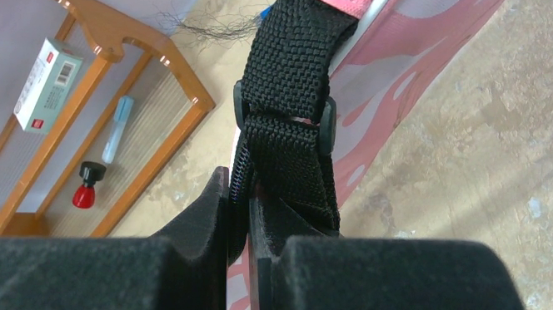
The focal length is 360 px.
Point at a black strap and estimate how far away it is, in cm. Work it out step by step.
Pixel: (281, 92)
Endpoints: (238, 120), (333, 129)
Apparent size = √((333 - 238)² + (129 - 120)²) = 95 px
Physical size ≈ 2.6 cm
Distance from the camera = focal length × physical size / apparent size = 360 × 2.6 / 95 = 9.9 cm
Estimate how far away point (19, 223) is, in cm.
70.9
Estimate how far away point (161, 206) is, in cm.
54.4
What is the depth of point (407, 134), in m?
0.346
